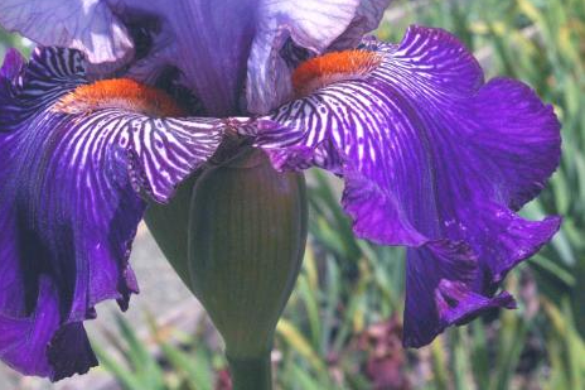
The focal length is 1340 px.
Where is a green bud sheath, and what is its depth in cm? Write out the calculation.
Position in the image: (246, 255)
Opposite edges: (246, 389), (249, 149)
Size in pixels = √((249 - 246)² + (389 - 149)²) = 240 px
Physical size ≈ 5.0 cm
Distance from the camera = focal length × physical size / size in pixels = 1340 × 5.0 / 240 = 27.9 cm
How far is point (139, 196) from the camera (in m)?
0.263
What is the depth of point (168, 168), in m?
0.260
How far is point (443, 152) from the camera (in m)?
0.277
